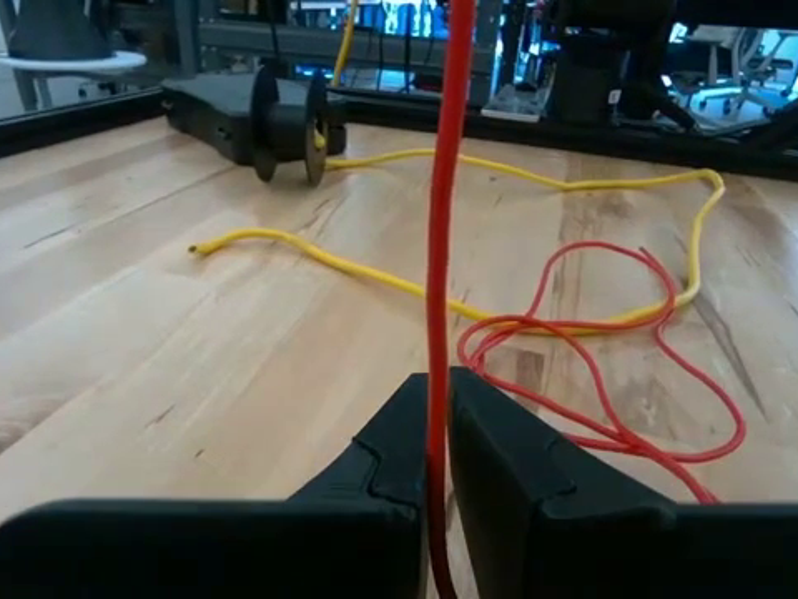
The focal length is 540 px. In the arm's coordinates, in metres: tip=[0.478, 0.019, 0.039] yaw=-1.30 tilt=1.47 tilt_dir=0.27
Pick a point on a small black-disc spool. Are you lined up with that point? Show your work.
Small black-disc spool: at (290, 125)
Spot straight below the gripper: (419, 526)
Offset right in the image: about -0.071 m
Offset up in the image: about 0.244 m
Image right, in the arm's axes = (cos(yaw), sin(yaw)) = (cos(-1.30), sin(-1.30)) = (0.267, -0.964)
Image up, in the arm's axes = (-sin(yaw), cos(yaw)) = (0.964, 0.267)
Move = offset right * image right + offset up * image up = -0.071 * (0.267, -0.964) + 0.244 * (0.964, 0.267) = (0.216, 0.134) m
Target = tip + move = (0.478, 0.019) + (0.216, 0.134) = (0.694, 0.153) m
Length of the move = sqrt(0.216^2 + 0.134^2) = 0.254 m
Lined up (within 0.02 m)? 0.254 >= 0.02, so no
